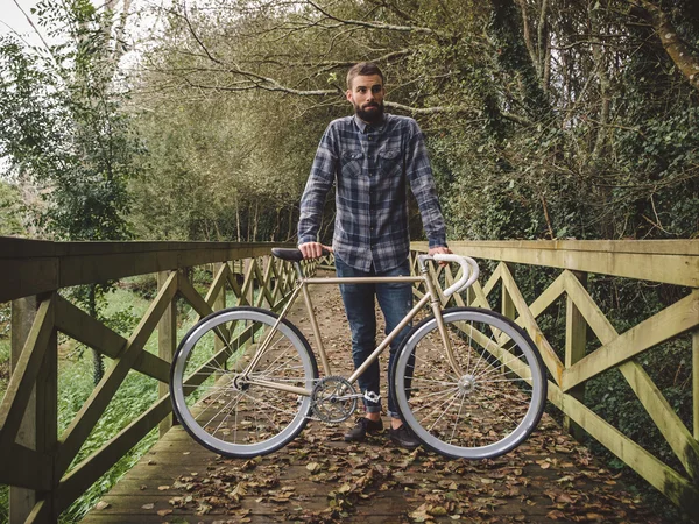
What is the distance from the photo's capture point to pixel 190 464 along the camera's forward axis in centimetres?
261

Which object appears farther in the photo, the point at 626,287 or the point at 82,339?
the point at 626,287

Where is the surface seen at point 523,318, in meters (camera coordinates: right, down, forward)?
(1.16, 0.37, 3.65)

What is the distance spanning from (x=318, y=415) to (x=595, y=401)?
3.20 m

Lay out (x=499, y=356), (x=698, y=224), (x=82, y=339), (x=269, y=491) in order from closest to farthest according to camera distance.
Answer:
(x=82, y=339) → (x=269, y=491) → (x=499, y=356) → (x=698, y=224)

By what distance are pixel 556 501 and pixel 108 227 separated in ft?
21.7

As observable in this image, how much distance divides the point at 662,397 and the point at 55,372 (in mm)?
2177

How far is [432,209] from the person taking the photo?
9.02 feet

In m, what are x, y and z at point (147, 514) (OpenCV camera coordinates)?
(-0.77, 0.96, 2.09)

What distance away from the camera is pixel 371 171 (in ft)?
9.07

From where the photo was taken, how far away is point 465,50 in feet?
25.3

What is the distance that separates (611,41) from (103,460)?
6480mm

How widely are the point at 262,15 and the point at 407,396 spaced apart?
29.6ft

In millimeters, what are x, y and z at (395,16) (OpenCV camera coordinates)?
(848, -4520, 10133)

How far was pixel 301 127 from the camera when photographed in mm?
13930

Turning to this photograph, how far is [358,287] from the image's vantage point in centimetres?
286

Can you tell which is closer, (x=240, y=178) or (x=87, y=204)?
(x=87, y=204)

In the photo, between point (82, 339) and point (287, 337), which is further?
point (287, 337)

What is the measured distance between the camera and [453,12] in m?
8.77

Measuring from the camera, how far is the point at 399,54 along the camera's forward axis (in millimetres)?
9727

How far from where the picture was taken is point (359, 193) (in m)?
2.78

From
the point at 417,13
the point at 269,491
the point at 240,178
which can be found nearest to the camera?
the point at 269,491

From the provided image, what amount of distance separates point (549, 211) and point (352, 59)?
5779 millimetres
